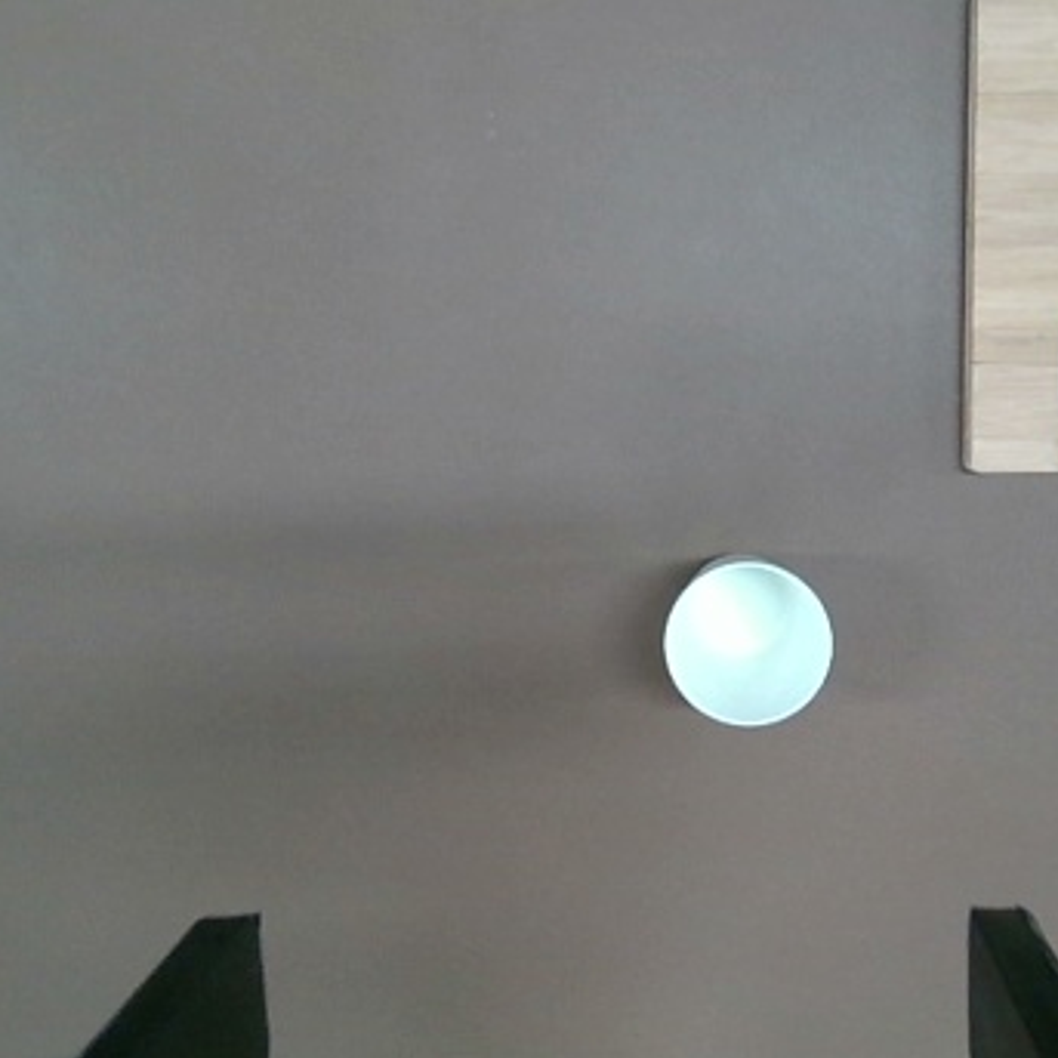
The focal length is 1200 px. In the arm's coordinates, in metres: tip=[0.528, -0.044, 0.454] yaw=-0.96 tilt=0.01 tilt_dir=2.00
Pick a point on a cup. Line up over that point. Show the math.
Cup: pixel (744, 643)
Going straight down, the gripper lands at: (673, 509)
Gap right in the picture ≈ 0.034 m
Gap up in the picture ≈ -0.056 m
Picture right, in the arm's axes = (cos(yaw), sin(yaw)) = (cos(-0.96), sin(-0.96)) = (0.574, -0.819)
Picture up, in the arm's axes = (-sin(yaw), cos(yaw)) = (0.819, 0.574)
Move = gap right × picture right + gap up × picture up = 0.034 × (0.574, -0.819) + (-0.056) × (0.819, 0.574) = (-0.026, -0.060) m
New position = tip + move = (0.528, -0.044) + (-0.026, -0.060) = (0.502, -0.104) m
Distance to move = √((-0.026)² + (-0.060)²) = 0.065 m
Already lined up (within 0.02 m)? 0.065 ≥ 0.02, so no
